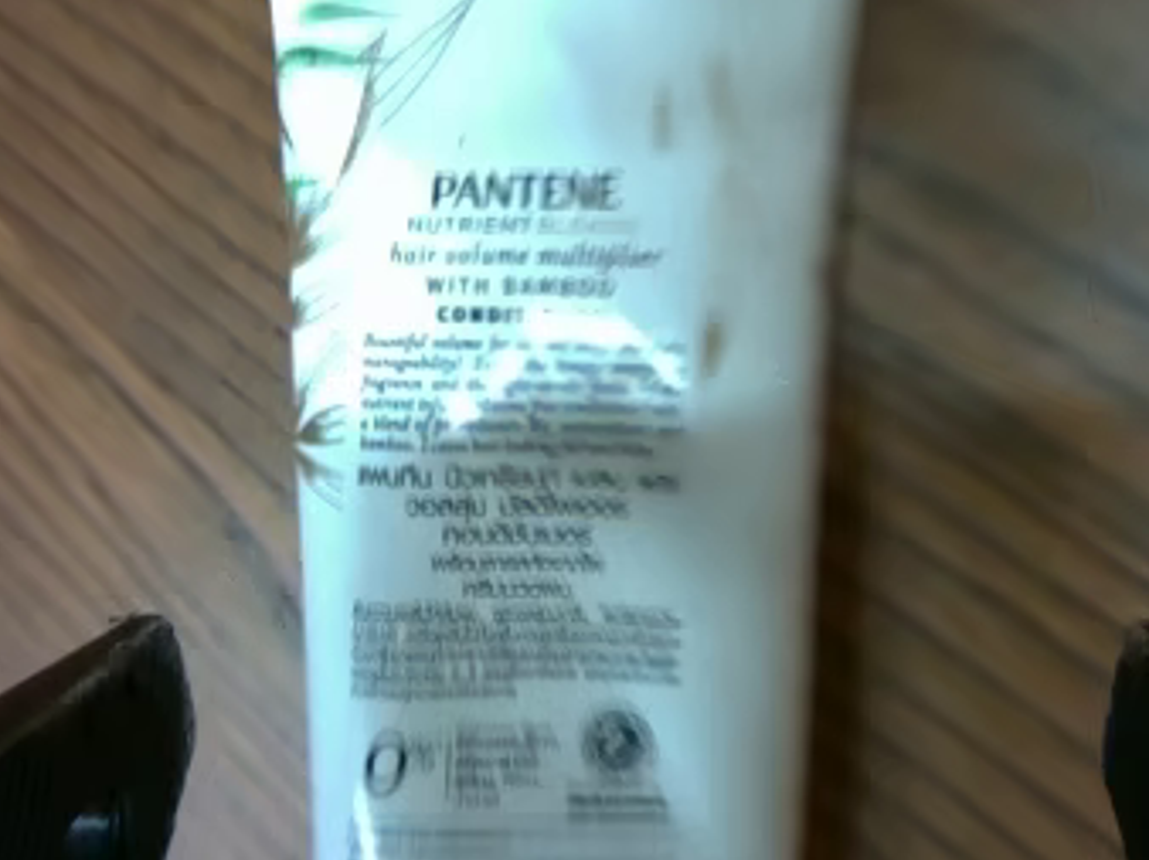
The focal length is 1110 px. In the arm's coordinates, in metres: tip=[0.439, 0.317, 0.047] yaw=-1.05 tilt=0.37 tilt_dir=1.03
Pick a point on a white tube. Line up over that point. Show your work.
White tube: pixel (491, 589)
Spot straight below the gripper: (675, 600)
Gap right in the image ≈ -0.019 m
Gap up in the image ≈ 0.001 m
Image right, in the arm's axes = (cos(yaw), sin(yaw)) = (cos(-1.05), sin(-1.05)) = (0.498, -0.867)
Image up, in the arm's axes = (-sin(yaw), cos(yaw)) = (0.867, 0.498)
Move = gap right × image right + gap up × image up = -0.019 × (0.498, -0.867) + 0.001 × (0.867, 0.498) = (-0.009, 0.017) m
Goal = tip + move = (0.439, 0.317) + (-0.009, 0.017) = (0.430, 0.334) m
Length of the move = √((-0.009)² + 0.017²) = 0.019 m
Lined up already (within 0.02 m)? 0.019 < 0.02, so yes
